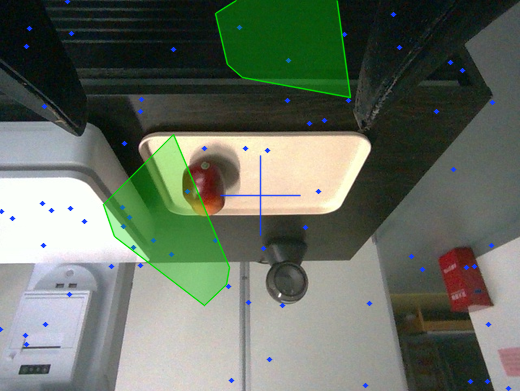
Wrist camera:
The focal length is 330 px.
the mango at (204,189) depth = 43 centimetres
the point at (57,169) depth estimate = 34 centimetres
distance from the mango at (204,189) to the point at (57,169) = 17 centimetres
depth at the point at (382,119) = 40 centimetres
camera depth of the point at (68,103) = 9 centimetres
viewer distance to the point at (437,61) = 7 centimetres
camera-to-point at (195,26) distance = 40 centimetres
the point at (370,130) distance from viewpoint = 42 centimetres
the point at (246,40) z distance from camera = 39 centimetres
